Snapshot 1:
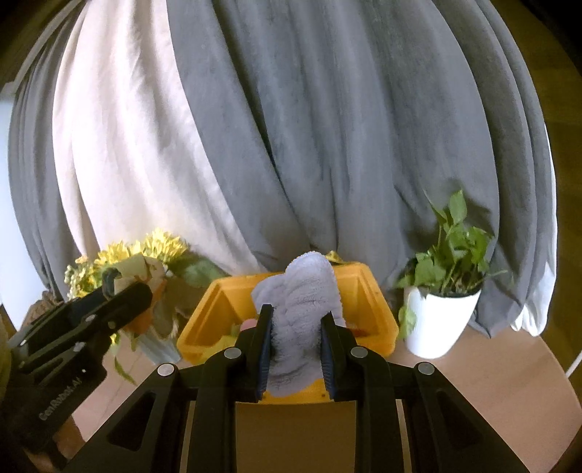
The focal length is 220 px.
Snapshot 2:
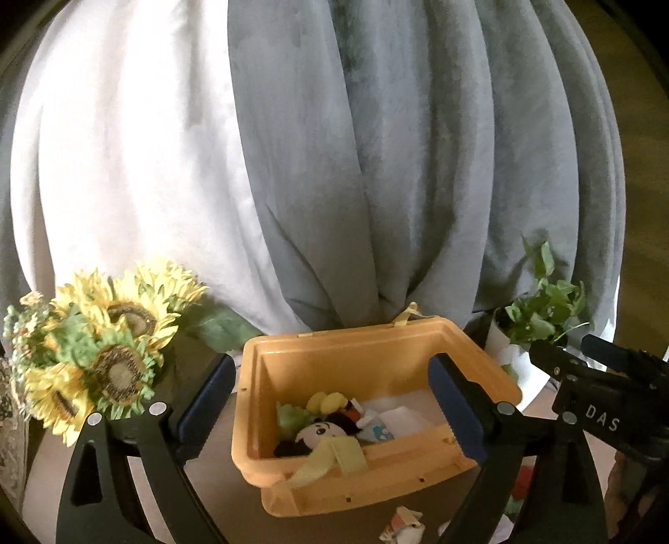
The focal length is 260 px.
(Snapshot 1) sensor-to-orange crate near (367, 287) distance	34 centimeters
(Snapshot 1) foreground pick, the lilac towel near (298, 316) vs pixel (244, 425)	the lilac towel near (298, 316)
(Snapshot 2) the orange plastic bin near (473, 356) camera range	28 centimeters
